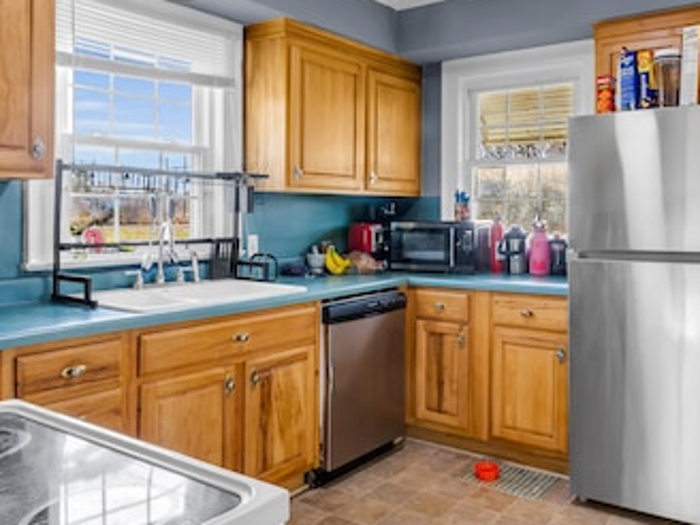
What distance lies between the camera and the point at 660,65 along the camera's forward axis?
275 centimetres

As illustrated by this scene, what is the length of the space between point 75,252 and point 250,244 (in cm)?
91

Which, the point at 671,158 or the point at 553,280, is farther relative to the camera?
the point at 553,280

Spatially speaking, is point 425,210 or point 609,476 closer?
point 609,476

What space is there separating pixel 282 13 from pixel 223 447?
6.45 ft

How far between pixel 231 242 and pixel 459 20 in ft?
5.71

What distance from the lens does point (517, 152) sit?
13.0 feet

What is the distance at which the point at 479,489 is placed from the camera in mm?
3116

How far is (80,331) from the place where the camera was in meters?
2.22

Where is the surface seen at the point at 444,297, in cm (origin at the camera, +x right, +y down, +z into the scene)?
(50, 18, 351)

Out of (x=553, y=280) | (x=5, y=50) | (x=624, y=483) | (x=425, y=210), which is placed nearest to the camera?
(x=5, y=50)

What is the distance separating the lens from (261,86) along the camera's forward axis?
3427 mm

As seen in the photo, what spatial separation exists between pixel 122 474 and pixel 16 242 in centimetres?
196

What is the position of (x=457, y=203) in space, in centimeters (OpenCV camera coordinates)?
(66, -36, 406)

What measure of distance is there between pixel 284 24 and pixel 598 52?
158 centimetres

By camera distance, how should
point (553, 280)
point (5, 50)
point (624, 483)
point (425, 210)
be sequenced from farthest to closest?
point (425, 210)
point (553, 280)
point (624, 483)
point (5, 50)

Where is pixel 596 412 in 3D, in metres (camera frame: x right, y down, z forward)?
(1.05, 0.63, 2.84)

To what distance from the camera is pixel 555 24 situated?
3309 millimetres

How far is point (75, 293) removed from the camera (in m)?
2.80

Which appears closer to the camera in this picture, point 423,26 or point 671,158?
point 671,158

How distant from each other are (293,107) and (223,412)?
150cm

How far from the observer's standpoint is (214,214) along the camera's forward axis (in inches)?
136

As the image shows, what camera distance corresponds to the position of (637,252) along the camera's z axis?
2.68 m
